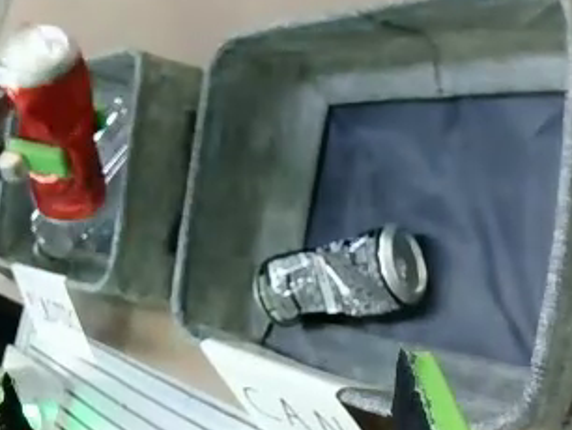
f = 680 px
- Depth of the dented can at <346, 277> from the viewer? Tell me briefly. (Use missing if it's out of view.)
- Roughly 17.0 inches from the viewpoint.
- From where this photo was taken, how far away is the basket at <234, 172>? Tell me briefly. (Use missing if it's out of view.)
- 20.2 inches, roughly.
